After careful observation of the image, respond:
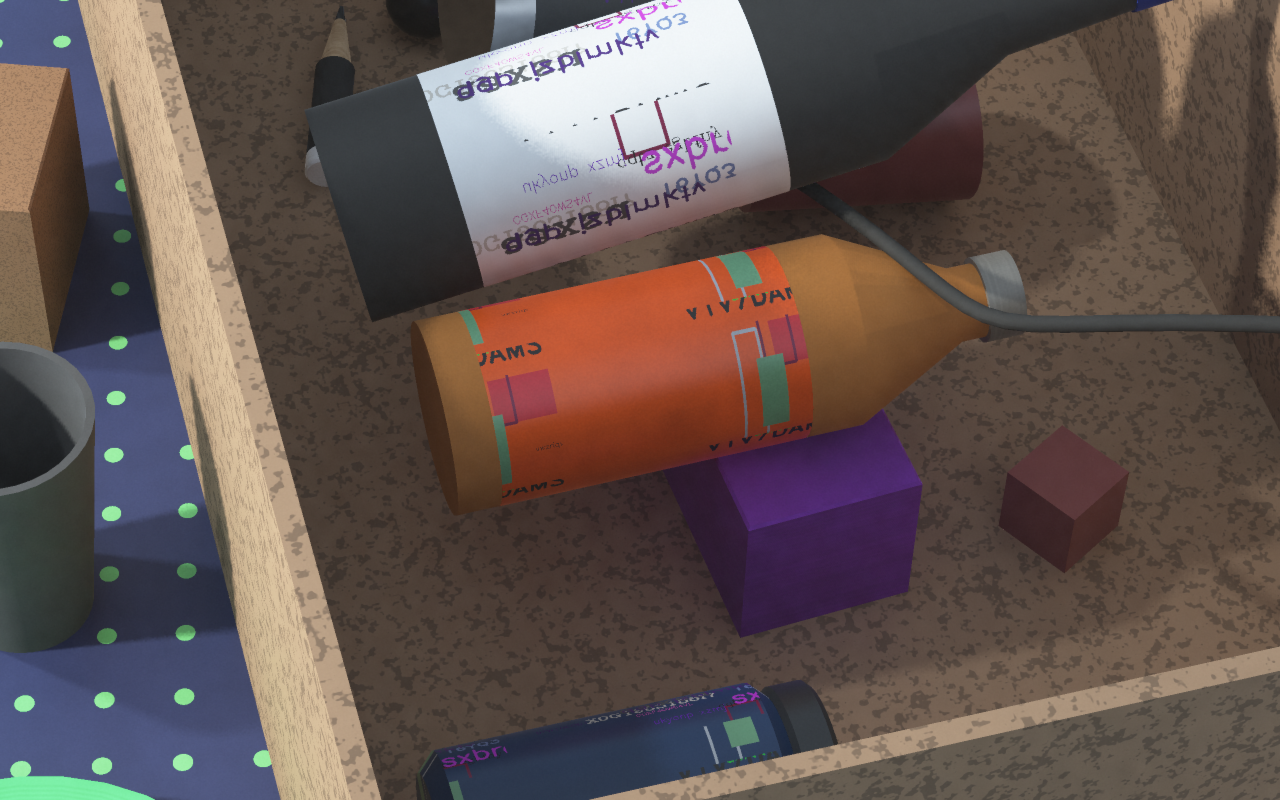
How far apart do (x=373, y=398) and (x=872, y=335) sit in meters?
0.222

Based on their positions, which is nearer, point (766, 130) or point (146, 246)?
point (766, 130)

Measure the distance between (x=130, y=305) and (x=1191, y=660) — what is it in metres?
0.421

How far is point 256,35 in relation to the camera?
139.8 centimetres

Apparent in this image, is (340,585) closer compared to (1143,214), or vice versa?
(340,585)

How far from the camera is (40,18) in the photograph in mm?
1406

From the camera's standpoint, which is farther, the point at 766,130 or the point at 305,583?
the point at 766,130

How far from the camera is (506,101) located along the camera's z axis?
1.138 metres

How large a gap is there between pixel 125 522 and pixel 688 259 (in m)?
0.243

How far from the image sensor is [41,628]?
118.8 centimetres

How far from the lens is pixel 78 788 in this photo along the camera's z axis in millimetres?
1139

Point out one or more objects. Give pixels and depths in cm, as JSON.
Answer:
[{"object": "bottle", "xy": [684, 364], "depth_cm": 112.8}]

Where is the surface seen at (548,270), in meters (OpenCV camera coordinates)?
(-0.035, -0.050, 1.318)

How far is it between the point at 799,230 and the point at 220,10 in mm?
263

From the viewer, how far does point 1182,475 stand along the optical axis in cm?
125.9

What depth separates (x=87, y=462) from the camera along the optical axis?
114.1cm

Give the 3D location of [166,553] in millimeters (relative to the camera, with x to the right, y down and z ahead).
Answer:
(-170, 55, 1229)

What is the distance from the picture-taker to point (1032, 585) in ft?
4.018
